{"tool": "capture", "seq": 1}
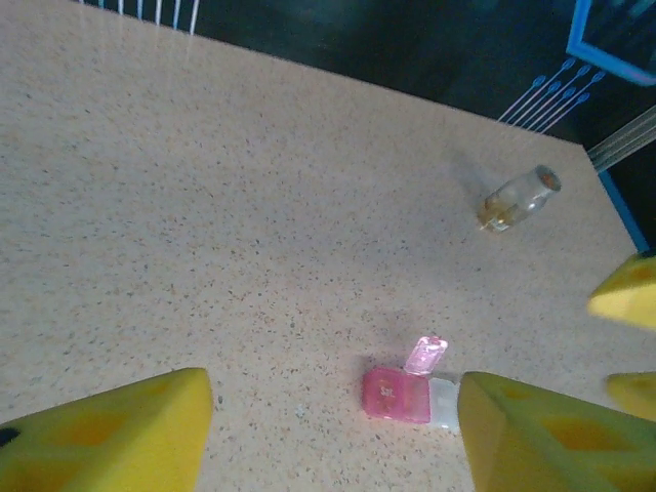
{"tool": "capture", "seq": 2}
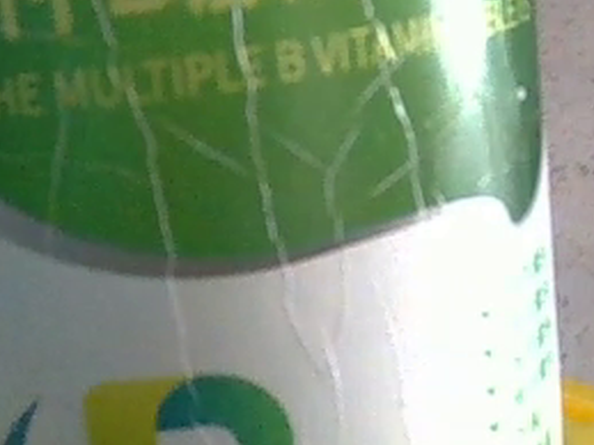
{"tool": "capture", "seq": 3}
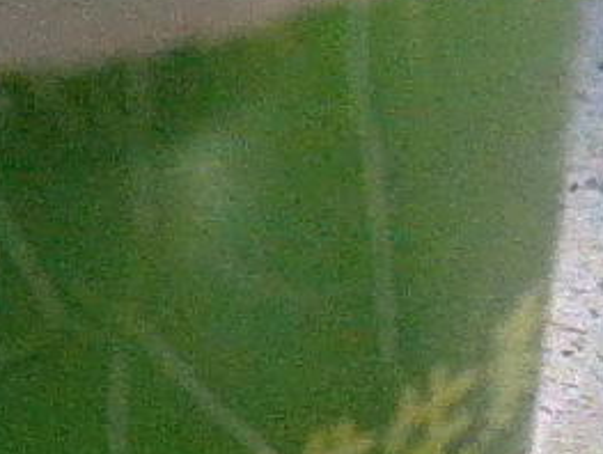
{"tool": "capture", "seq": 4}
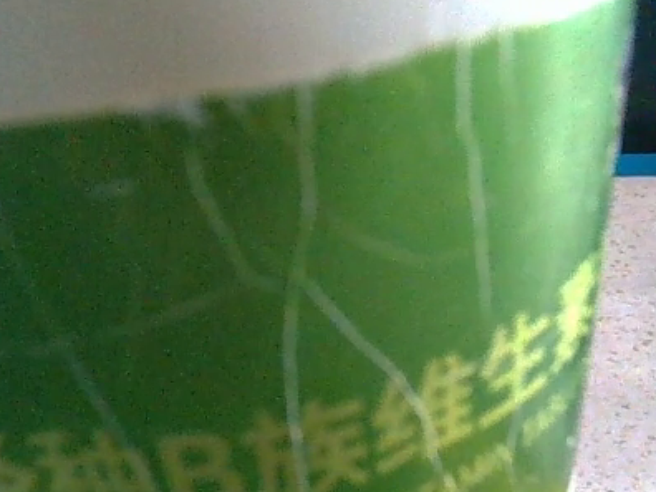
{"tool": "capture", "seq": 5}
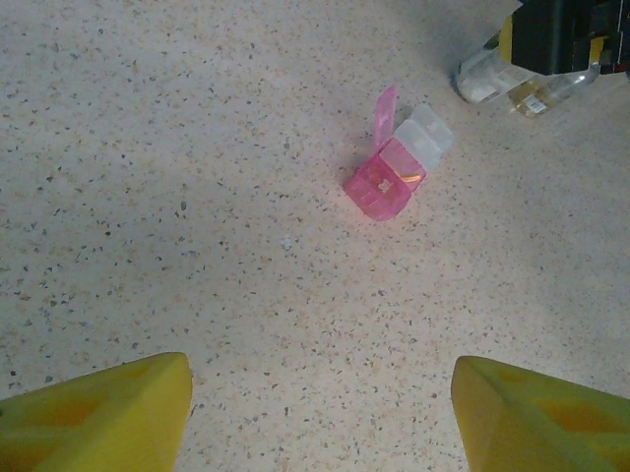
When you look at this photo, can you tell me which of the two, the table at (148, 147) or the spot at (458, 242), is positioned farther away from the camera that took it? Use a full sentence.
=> Of the two, the table at (148, 147) and the spot at (458, 242), the farther is the spot at (458, 242).
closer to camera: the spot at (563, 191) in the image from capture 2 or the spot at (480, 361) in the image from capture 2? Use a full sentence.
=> Between the spot at (563, 191) in the image from capture 2 and the spot at (480, 361) in the image from capture 2, the one that comes first in depth is the spot at (480, 361) in the image from capture 2.
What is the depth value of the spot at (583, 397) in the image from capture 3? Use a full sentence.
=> Measured from the camera, the spot at (583, 397) in the image from capture 3 is 19.7 centimeters away.
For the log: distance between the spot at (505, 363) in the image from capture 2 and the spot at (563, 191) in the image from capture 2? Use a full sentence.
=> The Euclidean distance from the spot at (505, 363) in the image from capture 2 to the spot at (563, 191) in the image from capture 2 measures 30.0 centimeters.
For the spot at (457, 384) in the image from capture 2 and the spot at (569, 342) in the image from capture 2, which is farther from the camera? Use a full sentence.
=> Of the two, the spot at (457, 384) in the image from capture 2 and the spot at (569, 342) in the image from capture 2, the farther is the spot at (569, 342) in the image from capture 2.
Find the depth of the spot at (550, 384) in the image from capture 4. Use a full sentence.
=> The camera sees the spot at (550, 384) in the image from capture 4 at a depth of 5.0 centimeters.
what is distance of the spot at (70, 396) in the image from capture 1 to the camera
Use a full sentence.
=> The spot at (70, 396) in the image from capture 1 sits 26.0 centimeters from the camera.
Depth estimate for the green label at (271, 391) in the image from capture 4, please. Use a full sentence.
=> The green label at (271, 391) in the image from capture 4 sits 4.0 centimeters from the camera.
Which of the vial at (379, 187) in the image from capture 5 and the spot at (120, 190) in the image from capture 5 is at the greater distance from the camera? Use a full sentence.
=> Seen from the camera, of the vial at (379, 187) in the image from capture 5 and the spot at (120, 190) in the image from capture 5 the further one is the vial at (379, 187) in the image from capture 5.
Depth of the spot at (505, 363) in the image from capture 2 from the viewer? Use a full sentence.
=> The z-distance from the camera to the spot at (505, 363) in the image from capture 2 is 5.5 centimeters.
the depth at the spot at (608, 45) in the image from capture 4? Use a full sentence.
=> In camera coordinates, the spot at (608, 45) in the image from capture 4 has a depth of 4.5 centimeters.
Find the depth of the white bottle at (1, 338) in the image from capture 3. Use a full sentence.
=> The z-distance from the camera to the white bottle at (1, 338) in the image from capture 3 is 3.6 centimeters.
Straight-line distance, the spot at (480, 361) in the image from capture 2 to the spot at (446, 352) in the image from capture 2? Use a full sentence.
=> The spot at (446, 352) in the image from capture 2 lies at a distance from the spot at (480, 361) in the image from capture 2 of about 0.3 centimeters.
